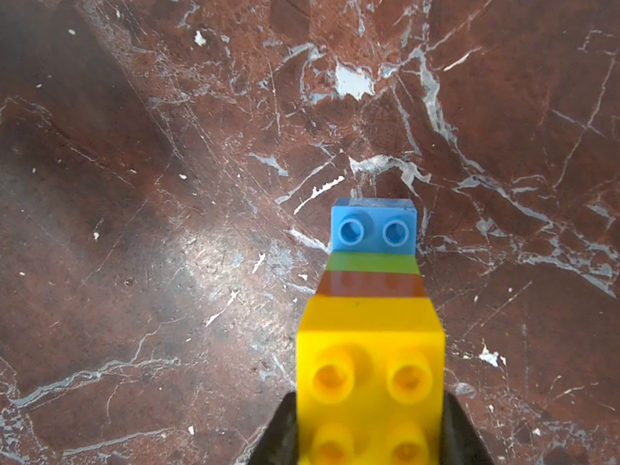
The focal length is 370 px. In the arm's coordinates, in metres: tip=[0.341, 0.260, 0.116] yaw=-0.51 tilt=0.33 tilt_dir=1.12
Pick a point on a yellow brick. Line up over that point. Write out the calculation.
Yellow brick: at (366, 338)
Spot straight below the gripper: (368, 408)
Offset right in the image ~ 0.000 m
Offset up in the image ~ 0.024 m
Image right, in the arm's axes = (cos(yaw), sin(yaw)) = (cos(-0.51), sin(-0.51)) = (0.873, -0.488)
Image up, in the arm's axes = (-sin(yaw), cos(yaw)) = (0.488, 0.873)
Move = offset right * image right + offset up * image up = 0.000 * (0.873, -0.488) + 0.024 * (0.488, 0.873) = (0.012, 0.021) m
Goal = tip + move = (0.341, 0.260) + (0.012, 0.021) = (0.353, 0.281) m
Distance to move = sqrt(0.012**2 + 0.021**2) = 0.024 m
Lined up before the move (within 0.02 m)? 0.024 >= 0.02, so no
